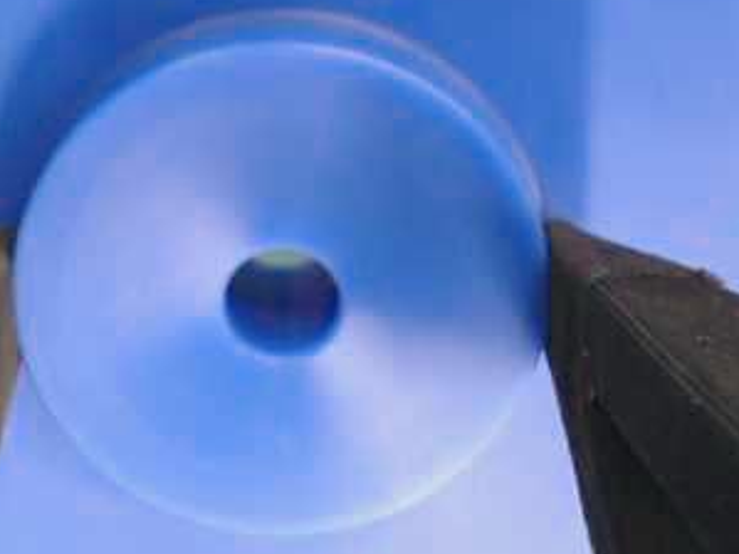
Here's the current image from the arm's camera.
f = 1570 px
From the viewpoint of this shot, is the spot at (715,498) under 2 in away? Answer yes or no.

No

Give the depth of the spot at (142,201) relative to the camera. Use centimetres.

Around 15 cm

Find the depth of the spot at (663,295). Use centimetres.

Around 13 cm

